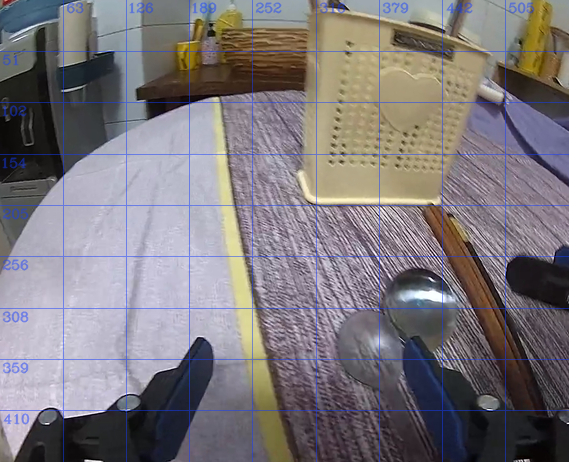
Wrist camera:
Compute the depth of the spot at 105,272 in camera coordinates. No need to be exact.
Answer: 18 cm
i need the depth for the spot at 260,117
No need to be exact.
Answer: 43 cm
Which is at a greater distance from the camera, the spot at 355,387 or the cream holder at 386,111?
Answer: The cream holder at 386,111
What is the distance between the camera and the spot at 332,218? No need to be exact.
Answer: 24 cm
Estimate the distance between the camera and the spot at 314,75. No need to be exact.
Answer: 21 cm
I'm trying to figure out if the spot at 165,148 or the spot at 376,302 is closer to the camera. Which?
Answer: The spot at 376,302
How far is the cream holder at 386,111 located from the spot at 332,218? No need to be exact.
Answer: 9 cm
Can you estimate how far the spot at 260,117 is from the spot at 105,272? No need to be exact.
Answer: 32 cm
